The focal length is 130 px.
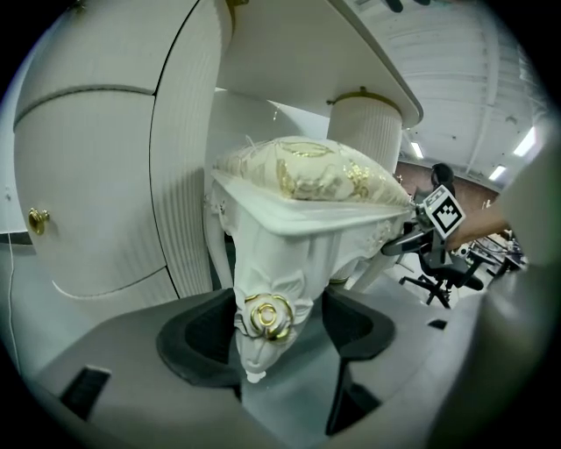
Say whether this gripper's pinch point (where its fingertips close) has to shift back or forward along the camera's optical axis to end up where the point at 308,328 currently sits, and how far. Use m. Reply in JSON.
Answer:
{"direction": "forward", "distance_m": 0.231}

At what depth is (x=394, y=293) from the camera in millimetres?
492

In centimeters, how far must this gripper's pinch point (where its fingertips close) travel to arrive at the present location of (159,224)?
20.8

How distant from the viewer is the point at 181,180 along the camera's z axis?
18.4 cm

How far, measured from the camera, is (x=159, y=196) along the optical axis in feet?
0.501

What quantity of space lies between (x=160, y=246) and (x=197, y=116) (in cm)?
23.4

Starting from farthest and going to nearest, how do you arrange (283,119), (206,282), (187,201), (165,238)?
(283,119)
(206,282)
(187,201)
(165,238)

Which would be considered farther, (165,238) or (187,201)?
(187,201)

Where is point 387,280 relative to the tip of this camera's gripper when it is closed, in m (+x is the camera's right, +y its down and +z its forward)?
(0.586, 0.256, 0.475)

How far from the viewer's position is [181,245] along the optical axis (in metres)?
0.215

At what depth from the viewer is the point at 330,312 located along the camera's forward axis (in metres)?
0.074

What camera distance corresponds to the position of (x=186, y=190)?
0.660 ft

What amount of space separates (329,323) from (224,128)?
2.323ft

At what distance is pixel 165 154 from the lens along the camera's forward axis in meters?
0.141

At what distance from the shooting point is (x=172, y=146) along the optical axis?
0.146 meters

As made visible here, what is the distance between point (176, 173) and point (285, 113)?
0.620m

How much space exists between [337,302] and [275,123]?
740 mm

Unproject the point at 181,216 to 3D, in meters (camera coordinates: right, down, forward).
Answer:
(-0.176, -0.015, 0.204)

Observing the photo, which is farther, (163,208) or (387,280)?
(387,280)

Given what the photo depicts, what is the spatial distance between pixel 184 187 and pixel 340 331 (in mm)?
274

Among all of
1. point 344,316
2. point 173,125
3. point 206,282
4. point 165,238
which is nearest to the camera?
point 344,316

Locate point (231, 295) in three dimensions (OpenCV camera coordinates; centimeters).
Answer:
(-3.2, 4.7, 7.7)

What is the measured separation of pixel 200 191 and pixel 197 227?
0.247 ft

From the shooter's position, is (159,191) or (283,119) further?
(283,119)

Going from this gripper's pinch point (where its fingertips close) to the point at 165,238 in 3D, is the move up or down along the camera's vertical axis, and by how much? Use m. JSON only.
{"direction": "up", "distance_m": 0.031}

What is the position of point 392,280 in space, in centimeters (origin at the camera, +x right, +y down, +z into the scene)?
(63.3, 31.7, 58.8)

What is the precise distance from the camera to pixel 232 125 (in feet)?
1.638
